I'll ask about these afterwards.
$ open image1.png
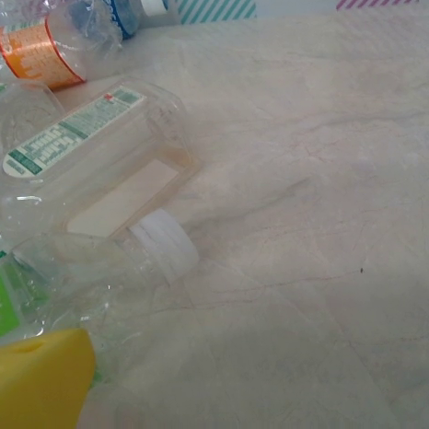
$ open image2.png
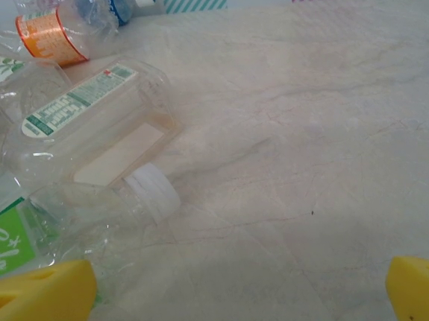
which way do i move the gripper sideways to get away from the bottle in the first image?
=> right
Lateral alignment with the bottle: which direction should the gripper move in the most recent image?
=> left
